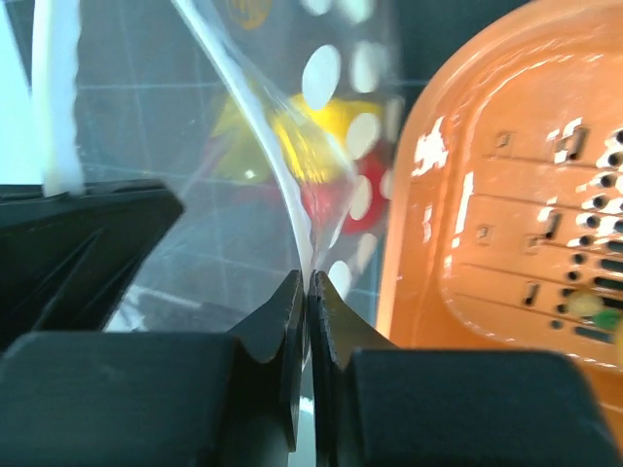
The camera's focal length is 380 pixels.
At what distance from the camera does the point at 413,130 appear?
Somewhere near 176 millimeters.

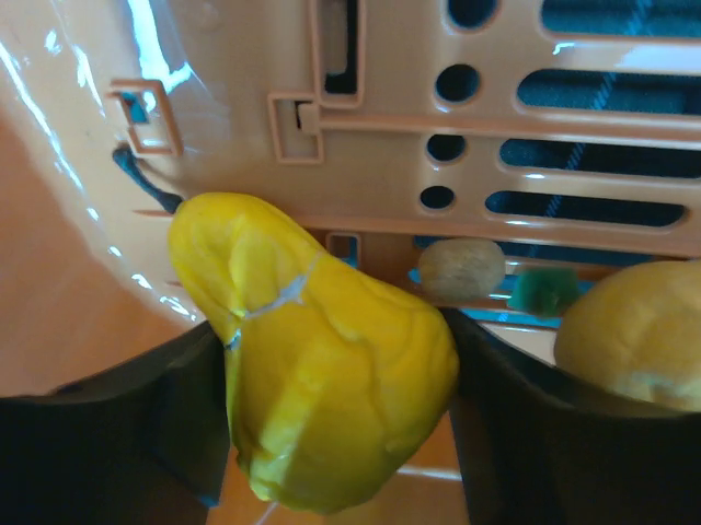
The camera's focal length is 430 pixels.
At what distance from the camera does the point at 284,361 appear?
Somewhere near 103 millimeters.

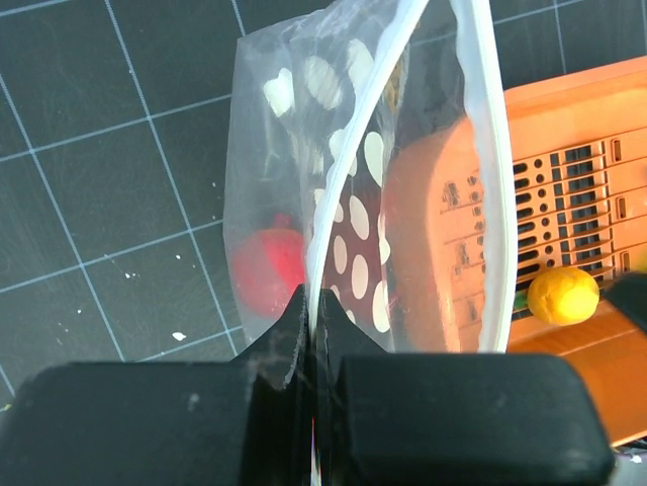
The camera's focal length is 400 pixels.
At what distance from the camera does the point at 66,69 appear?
Somewhere near 338 millimeters.

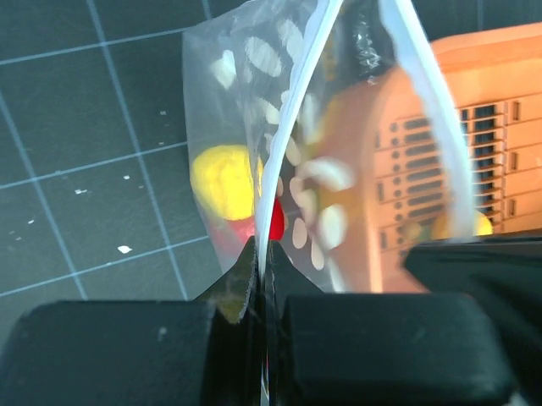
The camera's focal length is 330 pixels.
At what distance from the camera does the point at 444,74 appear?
Somewhere near 377 millimeters.

